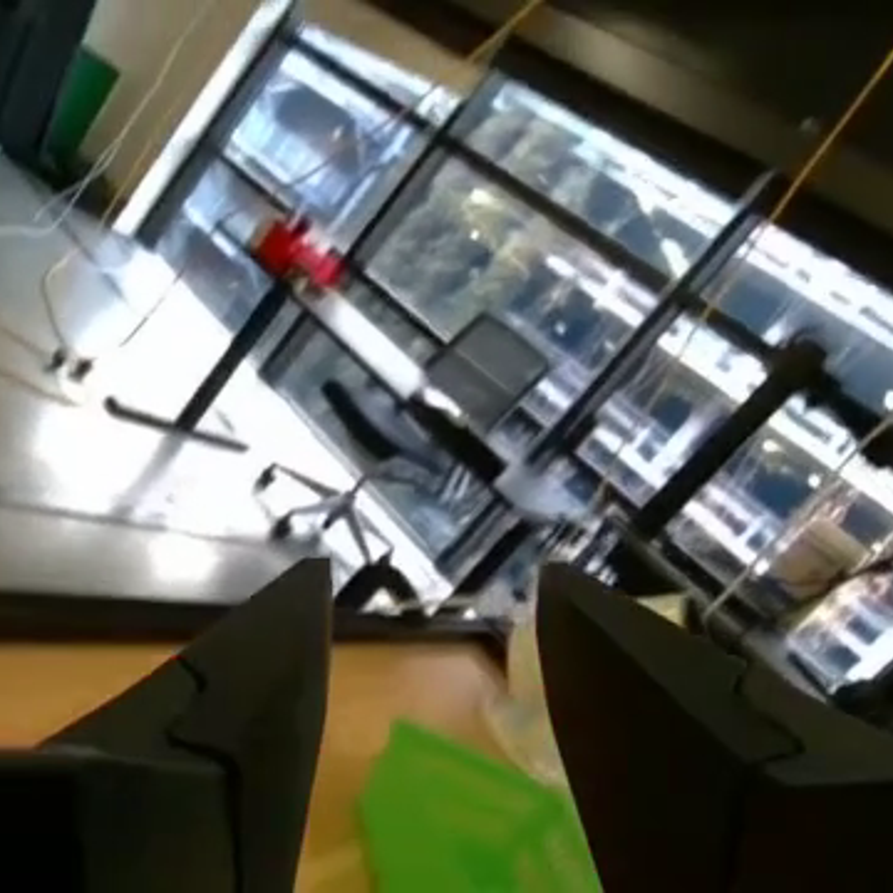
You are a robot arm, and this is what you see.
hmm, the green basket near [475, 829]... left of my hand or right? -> It's right for the green basket near [475, 829].
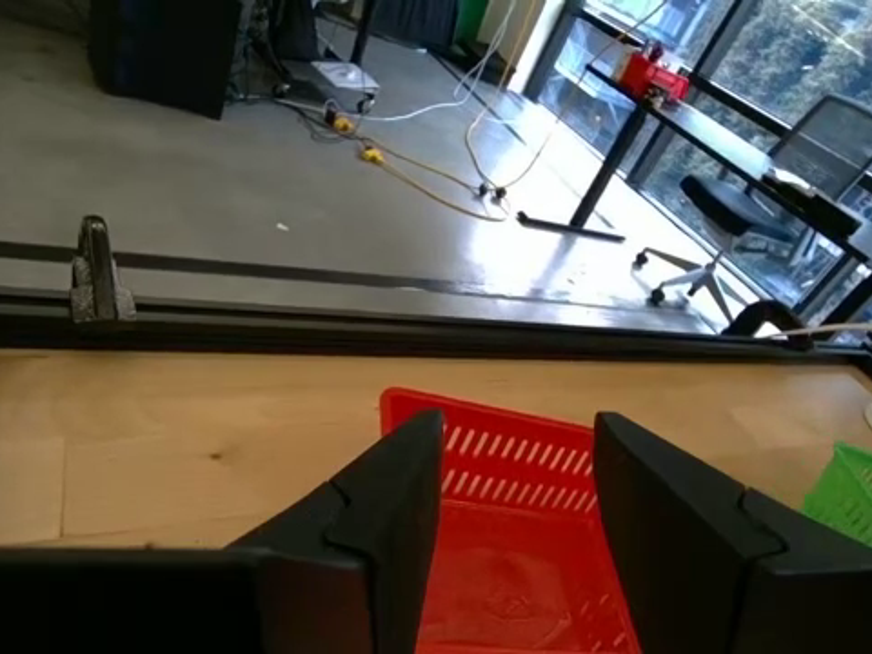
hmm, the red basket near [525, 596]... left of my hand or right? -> It's right for the red basket near [525, 596].
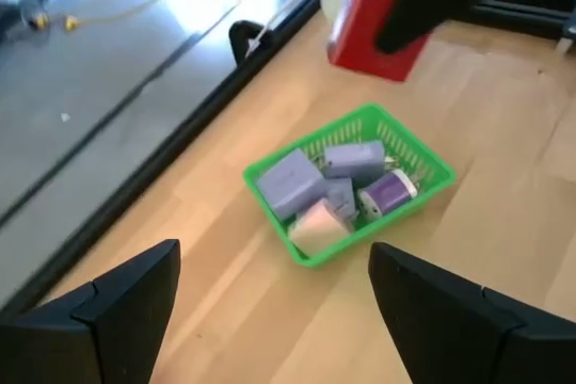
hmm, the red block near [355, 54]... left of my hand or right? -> It's right for the red block near [355, 54].
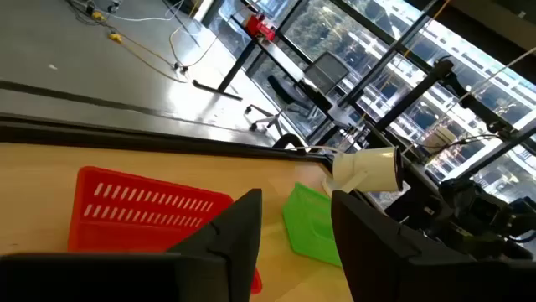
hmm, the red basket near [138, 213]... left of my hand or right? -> It's left for the red basket near [138, 213].
